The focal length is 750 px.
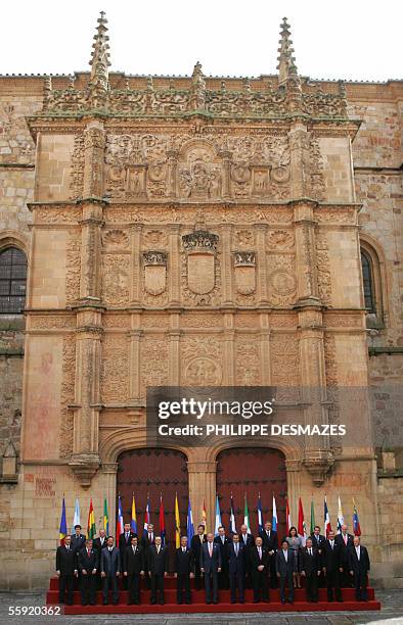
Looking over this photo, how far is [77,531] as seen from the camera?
15.2 metres

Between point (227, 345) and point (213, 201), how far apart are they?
376cm

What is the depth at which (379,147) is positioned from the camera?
81.7ft

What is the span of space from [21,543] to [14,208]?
11283 millimetres

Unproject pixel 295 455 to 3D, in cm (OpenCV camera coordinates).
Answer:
(219, 336, 1747)

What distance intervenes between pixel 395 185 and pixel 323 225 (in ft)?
20.9

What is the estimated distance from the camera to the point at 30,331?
709 inches

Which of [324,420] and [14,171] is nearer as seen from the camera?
[324,420]

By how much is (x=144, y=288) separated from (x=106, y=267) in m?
1.11

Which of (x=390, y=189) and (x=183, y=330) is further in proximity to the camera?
(x=390, y=189)

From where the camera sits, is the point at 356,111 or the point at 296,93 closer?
the point at 296,93

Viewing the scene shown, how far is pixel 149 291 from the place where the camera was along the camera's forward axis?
1845 centimetres

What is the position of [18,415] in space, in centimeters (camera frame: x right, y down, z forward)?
(-512, 288, 2095)

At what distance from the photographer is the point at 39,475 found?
17125mm

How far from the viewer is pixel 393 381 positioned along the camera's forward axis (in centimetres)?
2172

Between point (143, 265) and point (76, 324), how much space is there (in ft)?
7.33

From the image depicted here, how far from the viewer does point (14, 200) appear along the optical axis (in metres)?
24.0

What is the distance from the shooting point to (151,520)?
1717cm

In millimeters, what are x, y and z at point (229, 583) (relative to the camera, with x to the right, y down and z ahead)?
(561, 5419, 14922)

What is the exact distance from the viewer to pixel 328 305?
727 inches

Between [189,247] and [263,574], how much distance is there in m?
8.00
